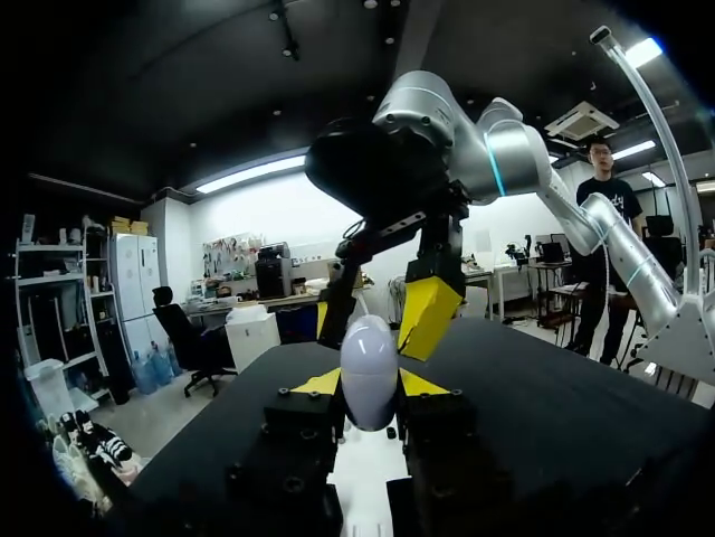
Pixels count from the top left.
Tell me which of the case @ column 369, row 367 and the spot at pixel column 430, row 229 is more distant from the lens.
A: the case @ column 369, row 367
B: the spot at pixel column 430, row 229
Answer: B: the spot at pixel column 430, row 229
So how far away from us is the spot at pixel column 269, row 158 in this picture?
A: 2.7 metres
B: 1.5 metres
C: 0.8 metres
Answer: A: 2.7 metres
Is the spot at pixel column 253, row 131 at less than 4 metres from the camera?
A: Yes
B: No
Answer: A: Yes
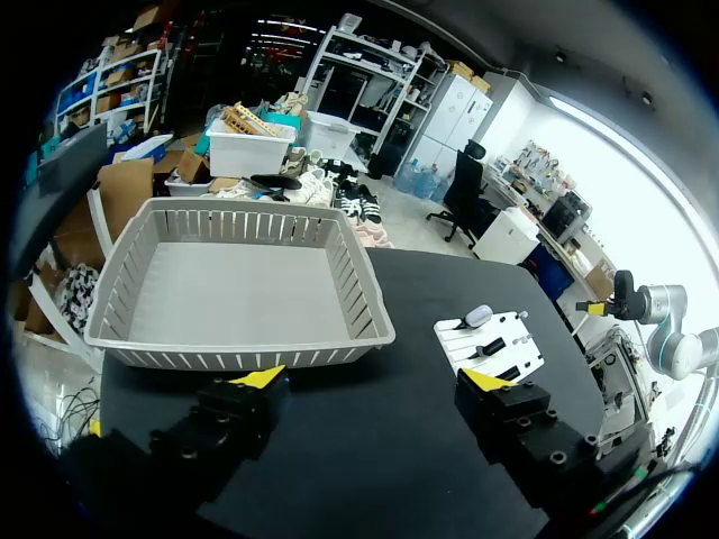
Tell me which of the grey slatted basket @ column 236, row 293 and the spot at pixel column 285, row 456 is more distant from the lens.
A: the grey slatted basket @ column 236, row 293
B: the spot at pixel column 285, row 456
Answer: A: the grey slatted basket @ column 236, row 293
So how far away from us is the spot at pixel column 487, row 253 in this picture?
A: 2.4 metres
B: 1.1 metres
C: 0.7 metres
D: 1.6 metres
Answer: A: 2.4 metres
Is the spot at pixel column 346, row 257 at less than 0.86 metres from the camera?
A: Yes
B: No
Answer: A: Yes
